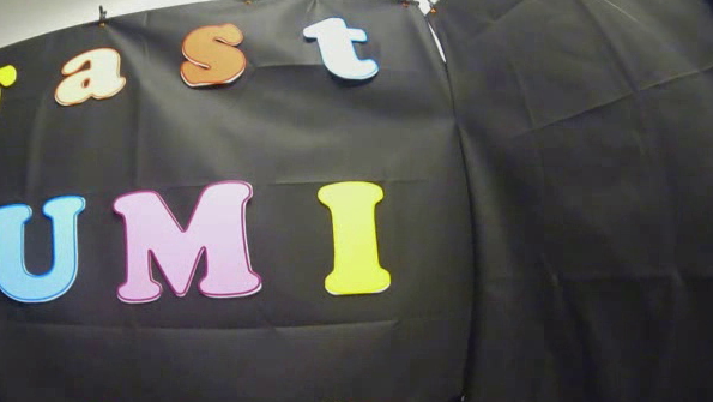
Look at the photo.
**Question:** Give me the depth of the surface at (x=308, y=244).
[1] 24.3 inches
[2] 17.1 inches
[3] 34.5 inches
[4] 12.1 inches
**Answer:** 3

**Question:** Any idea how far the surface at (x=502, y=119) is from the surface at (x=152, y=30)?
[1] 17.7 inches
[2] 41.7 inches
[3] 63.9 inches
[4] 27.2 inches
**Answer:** 2

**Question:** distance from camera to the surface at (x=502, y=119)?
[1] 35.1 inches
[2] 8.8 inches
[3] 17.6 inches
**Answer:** 1

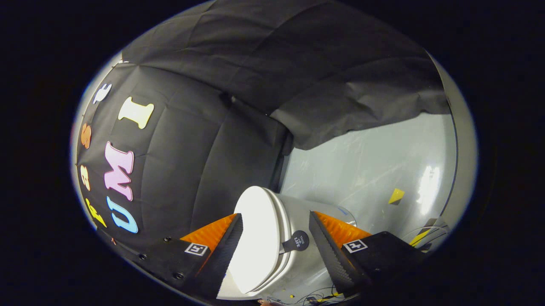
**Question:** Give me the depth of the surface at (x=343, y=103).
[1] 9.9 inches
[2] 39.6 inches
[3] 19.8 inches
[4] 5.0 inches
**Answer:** 3

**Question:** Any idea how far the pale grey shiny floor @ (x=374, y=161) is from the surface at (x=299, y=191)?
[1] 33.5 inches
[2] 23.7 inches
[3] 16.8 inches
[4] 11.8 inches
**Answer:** 3

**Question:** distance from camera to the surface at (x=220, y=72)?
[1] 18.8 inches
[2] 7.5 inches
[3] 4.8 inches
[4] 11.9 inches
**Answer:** 1

